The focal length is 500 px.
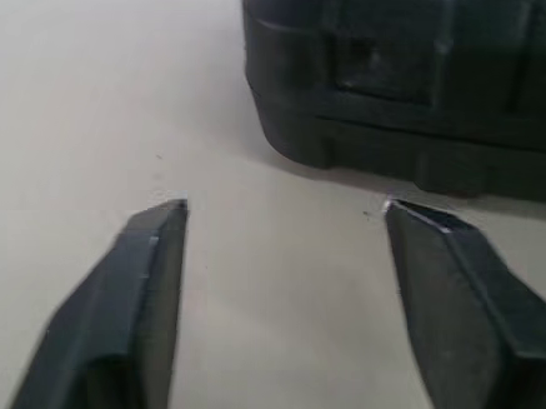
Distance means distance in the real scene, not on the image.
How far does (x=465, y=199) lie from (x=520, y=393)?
0.304ft

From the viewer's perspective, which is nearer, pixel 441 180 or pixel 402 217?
pixel 402 217

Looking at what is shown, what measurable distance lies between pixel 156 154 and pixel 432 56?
0.10 meters

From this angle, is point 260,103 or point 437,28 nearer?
point 437,28

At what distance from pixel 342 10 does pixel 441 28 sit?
2.6cm

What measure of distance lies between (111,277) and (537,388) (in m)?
0.06

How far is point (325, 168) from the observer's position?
6.23 inches

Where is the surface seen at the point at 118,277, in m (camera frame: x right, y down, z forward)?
(-0.022, 0.010, 0.068)

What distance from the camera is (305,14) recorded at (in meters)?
0.13

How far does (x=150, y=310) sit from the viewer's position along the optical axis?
6.7 centimetres

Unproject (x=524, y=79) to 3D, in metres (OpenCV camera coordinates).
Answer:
(0.060, -0.030, 0.120)

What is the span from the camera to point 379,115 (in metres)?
0.14

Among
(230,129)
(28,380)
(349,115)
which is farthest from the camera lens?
(230,129)

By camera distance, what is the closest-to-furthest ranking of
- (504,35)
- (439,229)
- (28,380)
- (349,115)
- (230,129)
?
(28,380) < (439,229) < (504,35) < (349,115) < (230,129)

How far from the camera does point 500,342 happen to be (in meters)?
0.06

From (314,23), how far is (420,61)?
0.098ft

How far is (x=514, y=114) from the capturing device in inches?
4.97

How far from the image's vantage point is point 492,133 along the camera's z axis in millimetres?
131

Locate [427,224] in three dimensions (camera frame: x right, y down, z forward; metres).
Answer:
(0.026, 0.003, 0.084)

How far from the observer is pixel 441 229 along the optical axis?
0.08 m

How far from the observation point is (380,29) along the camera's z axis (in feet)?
0.42

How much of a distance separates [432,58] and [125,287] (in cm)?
9.7

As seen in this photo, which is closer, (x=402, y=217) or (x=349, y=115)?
(x=402, y=217)
